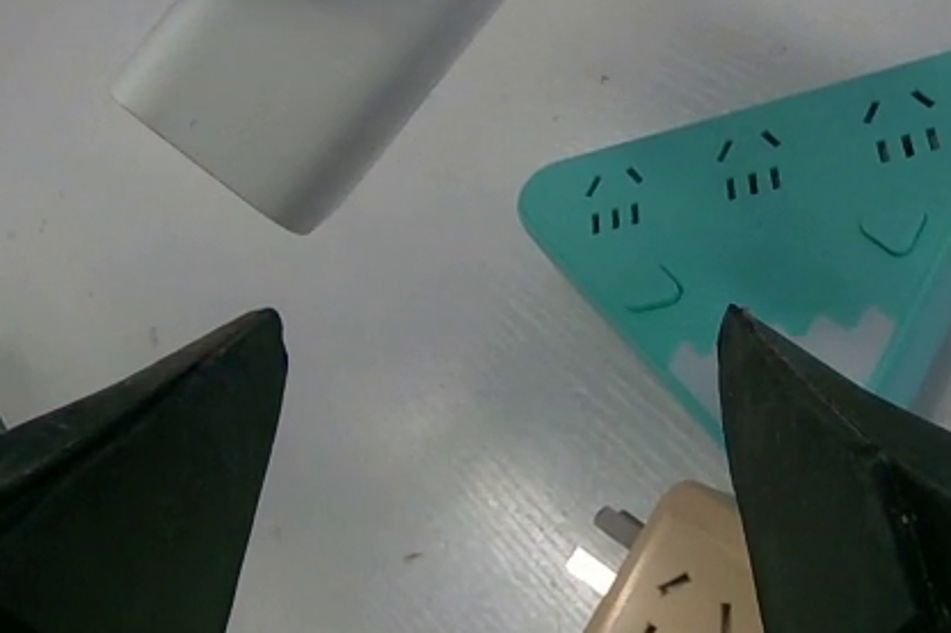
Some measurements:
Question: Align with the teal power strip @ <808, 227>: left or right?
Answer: Right, I think.

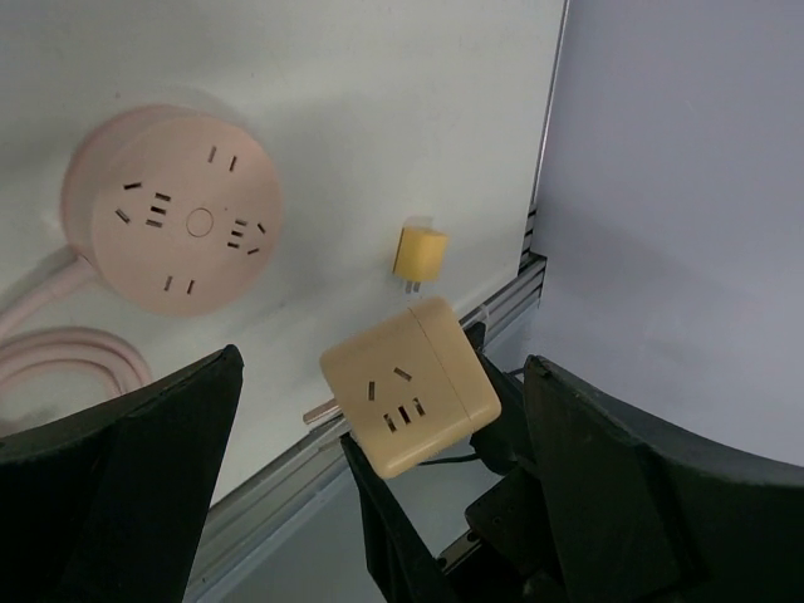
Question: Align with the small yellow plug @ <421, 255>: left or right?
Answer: Right, I think.

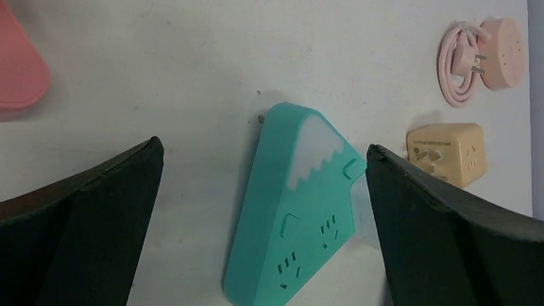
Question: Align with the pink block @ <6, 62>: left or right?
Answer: Left, I think.

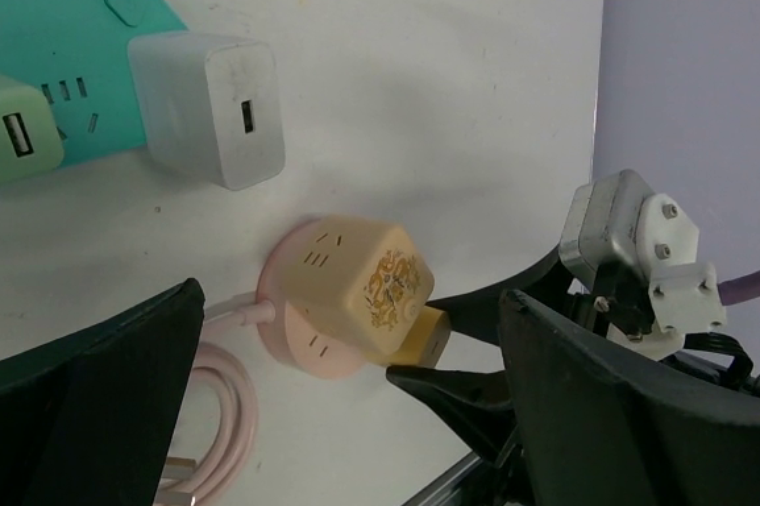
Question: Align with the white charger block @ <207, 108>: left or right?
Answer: Left, I think.

